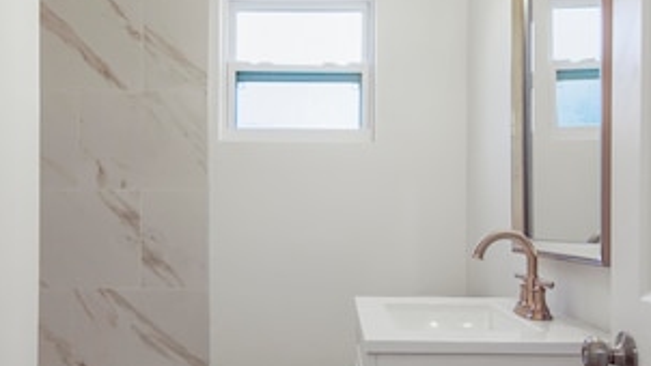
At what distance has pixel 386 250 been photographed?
9.34 ft

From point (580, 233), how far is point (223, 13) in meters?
1.84

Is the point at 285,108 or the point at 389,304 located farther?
the point at 285,108

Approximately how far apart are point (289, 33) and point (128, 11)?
67 centimetres

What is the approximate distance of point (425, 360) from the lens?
4.32 ft

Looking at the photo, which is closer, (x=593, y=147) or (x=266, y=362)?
(x=593, y=147)

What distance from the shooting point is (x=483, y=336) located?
136cm

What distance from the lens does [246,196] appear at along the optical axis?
9.39 ft

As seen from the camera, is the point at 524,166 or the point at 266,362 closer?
the point at 524,166

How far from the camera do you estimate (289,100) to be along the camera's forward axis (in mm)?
2965

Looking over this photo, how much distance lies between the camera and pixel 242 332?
284cm

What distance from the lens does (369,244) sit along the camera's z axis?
9.34 ft

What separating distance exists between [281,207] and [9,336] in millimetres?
1836

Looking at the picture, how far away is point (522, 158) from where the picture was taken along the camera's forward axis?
2018 millimetres

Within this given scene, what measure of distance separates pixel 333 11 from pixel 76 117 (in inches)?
45.9

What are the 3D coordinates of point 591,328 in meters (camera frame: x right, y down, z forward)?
(0.59, 0.32, 1.54)

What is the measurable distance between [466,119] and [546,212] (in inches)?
42.4

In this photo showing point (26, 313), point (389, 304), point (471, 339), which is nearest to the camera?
point (26, 313)

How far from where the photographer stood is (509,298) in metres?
2.13

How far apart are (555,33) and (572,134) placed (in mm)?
299

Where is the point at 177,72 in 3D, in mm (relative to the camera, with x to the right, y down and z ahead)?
(-608, -455, 2880)

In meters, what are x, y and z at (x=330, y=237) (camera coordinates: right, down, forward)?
(0.02, 0.23, 2.85)

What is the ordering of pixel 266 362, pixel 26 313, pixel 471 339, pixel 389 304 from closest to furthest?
1. pixel 26 313
2. pixel 471 339
3. pixel 389 304
4. pixel 266 362
